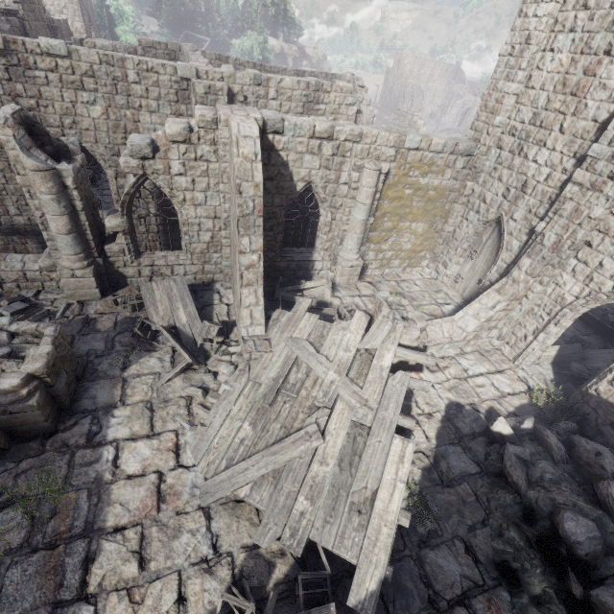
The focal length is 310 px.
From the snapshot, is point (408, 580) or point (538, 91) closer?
point (408, 580)

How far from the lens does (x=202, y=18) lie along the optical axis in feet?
232

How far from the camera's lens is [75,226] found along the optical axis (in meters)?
9.45

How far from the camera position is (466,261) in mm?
13867

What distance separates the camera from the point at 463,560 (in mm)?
6582

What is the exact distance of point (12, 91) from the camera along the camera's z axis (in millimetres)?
10086

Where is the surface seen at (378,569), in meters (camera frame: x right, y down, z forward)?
(1.29, 4.73, 5.53)

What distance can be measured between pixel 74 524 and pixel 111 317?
20.1 ft

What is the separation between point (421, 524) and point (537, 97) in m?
13.3

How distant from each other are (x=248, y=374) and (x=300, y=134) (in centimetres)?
769

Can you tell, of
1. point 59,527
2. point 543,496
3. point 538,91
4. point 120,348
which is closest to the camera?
point 59,527

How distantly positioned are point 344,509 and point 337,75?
2521cm

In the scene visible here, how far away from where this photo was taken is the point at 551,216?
973cm

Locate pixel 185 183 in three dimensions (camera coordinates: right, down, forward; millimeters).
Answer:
(-3910, -3972, 9891)

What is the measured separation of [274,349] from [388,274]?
8355 millimetres

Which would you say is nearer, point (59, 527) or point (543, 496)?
point (59, 527)

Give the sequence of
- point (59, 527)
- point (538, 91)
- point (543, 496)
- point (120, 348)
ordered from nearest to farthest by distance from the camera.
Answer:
point (59, 527)
point (543, 496)
point (120, 348)
point (538, 91)

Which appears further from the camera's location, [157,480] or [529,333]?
[529,333]

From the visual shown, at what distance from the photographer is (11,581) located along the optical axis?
5348mm

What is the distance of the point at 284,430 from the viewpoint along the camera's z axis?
7.44m

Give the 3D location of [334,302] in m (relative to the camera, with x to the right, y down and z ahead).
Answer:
(1.13, -0.18, 12.69)

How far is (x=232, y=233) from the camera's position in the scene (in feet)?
33.2

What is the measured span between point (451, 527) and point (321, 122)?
11.7m
